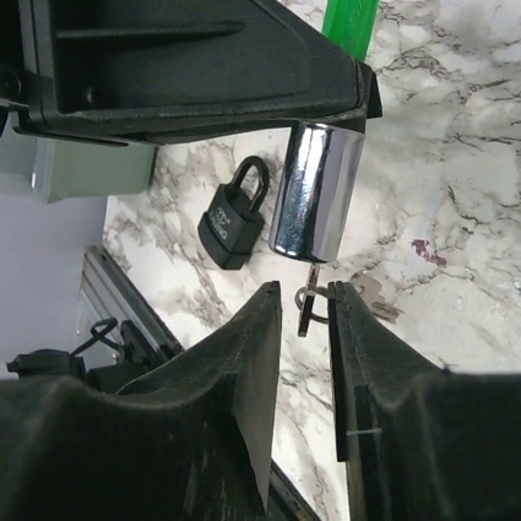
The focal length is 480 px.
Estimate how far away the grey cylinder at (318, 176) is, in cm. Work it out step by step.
True size ~ 3.9 cm
Endpoints: (301, 260), (329, 126)
Apparent size = sqrt((329 - 301)**2 + (260 - 126)**2) = 137 px
Distance from the camera = focal length * true size / apparent size = 480 * 3.9 / 137 = 13.7 cm
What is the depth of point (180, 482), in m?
0.058
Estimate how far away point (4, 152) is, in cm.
45.4
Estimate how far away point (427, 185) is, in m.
0.267
